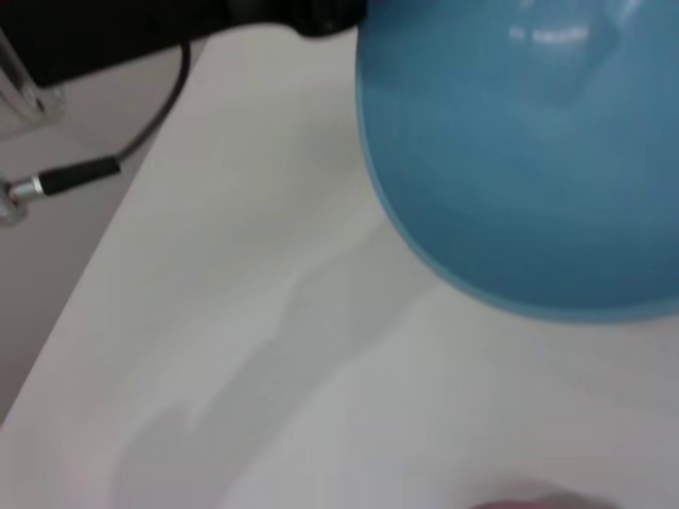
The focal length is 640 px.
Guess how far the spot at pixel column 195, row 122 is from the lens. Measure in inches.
about 25.1 inches

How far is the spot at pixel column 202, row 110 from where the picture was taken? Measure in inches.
about 25.0 inches

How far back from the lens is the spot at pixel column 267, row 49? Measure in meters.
about 0.582 meters

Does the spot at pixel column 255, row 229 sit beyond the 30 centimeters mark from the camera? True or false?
true

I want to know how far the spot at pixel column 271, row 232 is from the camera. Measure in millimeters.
about 494 millimeters

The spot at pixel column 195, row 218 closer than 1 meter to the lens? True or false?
true

